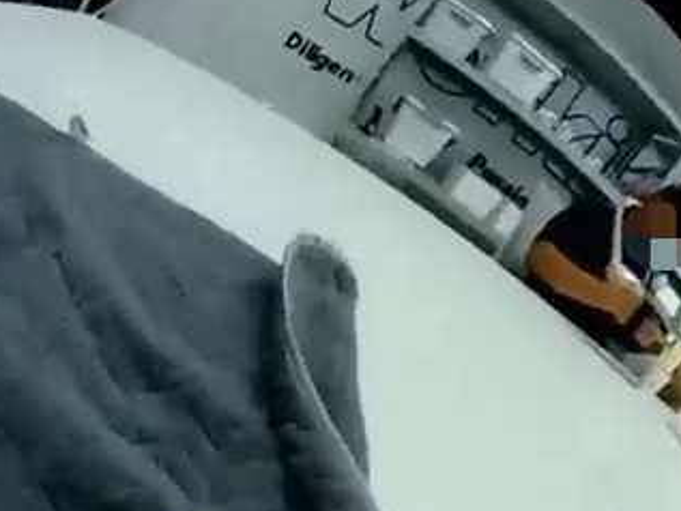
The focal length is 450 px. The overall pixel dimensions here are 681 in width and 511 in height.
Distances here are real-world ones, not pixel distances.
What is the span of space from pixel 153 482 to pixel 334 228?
406mm

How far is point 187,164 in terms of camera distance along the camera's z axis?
1.449 feet

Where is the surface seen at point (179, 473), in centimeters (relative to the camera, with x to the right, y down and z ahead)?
(-6.7, 8.6, 16.0)

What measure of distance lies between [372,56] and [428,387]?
8.258 feet

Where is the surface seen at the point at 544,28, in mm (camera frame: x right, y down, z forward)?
(1093, -1306, 2126)

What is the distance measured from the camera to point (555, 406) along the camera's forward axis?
47.0 centimetres

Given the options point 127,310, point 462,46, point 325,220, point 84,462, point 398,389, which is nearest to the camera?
point 84,462

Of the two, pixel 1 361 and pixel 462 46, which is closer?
pixel 1 361

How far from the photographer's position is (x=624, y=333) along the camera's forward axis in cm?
96.1

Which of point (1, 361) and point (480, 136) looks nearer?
point (1, 361)

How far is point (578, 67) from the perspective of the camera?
7.534 feet

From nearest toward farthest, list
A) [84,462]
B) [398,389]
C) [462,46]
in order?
[84,462] → [398,389] → [462,46]

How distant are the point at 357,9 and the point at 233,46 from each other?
76.2cm

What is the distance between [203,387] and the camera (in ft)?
0.675

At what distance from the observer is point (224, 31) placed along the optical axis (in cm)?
245.4

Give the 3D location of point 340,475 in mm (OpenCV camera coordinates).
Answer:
(-1, 97, 185)

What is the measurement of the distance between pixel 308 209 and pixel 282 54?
7.641ft

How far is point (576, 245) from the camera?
3.842ft

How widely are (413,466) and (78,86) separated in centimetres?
53.7

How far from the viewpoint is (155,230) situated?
11.79 inches

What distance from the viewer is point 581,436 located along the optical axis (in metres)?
0.439

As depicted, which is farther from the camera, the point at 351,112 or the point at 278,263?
the point at 351,112

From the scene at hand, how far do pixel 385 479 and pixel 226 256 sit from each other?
190 mm
